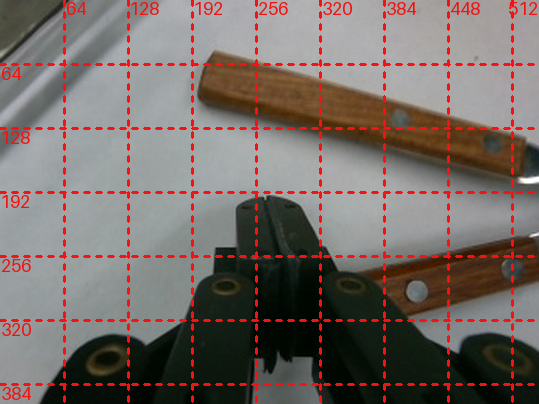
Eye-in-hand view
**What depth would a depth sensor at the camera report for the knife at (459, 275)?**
Approximately 10.5 centimeters.

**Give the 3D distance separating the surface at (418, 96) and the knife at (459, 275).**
Approximately 6.0 centimeters.

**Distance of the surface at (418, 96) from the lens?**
Approximately 12.8 centimeters.

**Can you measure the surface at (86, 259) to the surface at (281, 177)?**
Approximately 6.6 centimeters.

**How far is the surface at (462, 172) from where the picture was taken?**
Approximately 12.3 centimeters.

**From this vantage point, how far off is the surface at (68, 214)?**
Approximately 10.9 centimeters.

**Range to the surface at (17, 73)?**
Approximately 11.7 centimeters.

